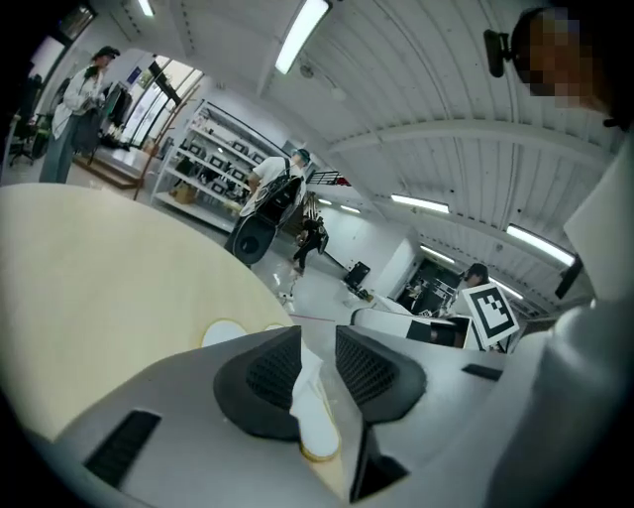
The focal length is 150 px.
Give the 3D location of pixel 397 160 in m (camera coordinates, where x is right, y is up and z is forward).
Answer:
(1.422, 1.670, 2.205)

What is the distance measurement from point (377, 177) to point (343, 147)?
111.4 centimetres

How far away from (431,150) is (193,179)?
3765 mm

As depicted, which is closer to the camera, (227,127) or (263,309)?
(263,309)

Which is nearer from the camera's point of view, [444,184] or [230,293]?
[230,293]

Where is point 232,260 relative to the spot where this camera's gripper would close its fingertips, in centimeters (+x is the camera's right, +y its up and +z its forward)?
(-31.1, 3.1, 37.8)

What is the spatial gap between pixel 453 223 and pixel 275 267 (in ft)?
12.101

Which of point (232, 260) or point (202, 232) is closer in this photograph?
point (232, 260)

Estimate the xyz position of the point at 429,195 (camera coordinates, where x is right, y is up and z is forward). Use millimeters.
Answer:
(2246, 1171, 2474)

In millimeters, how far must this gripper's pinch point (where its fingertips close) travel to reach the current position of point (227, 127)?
3369

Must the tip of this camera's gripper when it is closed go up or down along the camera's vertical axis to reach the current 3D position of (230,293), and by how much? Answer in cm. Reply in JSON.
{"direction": "down", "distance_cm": 5.1}

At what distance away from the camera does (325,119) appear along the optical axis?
220.5cm

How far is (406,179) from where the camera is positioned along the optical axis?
2514mm

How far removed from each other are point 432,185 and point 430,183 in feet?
0.196

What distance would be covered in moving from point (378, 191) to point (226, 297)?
4336mm

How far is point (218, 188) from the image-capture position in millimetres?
2215

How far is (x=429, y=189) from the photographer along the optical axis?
2.310 metres

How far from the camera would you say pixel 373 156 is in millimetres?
2500

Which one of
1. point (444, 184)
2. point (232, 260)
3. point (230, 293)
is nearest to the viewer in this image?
point (230, 293)

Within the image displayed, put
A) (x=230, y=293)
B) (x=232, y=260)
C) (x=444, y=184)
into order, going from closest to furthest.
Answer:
1. (x=230, y=293)
2. (x=232, y=260)
3. (x=444, y=184)

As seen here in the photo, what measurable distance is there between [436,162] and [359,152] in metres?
1.531

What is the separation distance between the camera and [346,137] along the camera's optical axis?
8.000 ft

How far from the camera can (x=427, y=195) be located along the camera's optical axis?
2.523 m

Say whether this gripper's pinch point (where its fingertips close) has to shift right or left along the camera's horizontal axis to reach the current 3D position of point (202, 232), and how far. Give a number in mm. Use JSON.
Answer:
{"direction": "left", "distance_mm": 1863}

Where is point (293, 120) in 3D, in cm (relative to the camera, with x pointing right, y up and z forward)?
(-48.6, 272.5, 241.9)

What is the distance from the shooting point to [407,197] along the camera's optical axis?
246.2cm

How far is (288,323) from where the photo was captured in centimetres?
39.1
